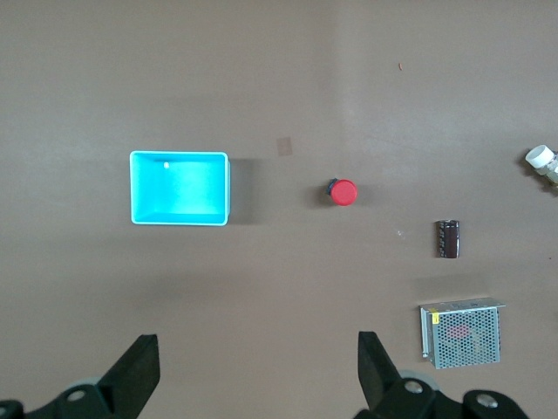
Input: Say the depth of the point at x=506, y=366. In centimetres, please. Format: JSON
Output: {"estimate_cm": 60.3}
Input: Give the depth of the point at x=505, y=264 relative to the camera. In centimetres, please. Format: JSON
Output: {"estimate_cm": 58.5}
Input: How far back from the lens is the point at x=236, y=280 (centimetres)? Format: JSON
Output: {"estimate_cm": 58.5}
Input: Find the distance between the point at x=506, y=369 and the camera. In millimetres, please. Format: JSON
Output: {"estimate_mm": 604}
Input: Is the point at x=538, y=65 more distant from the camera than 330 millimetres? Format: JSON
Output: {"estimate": true}
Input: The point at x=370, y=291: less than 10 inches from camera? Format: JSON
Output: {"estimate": false}
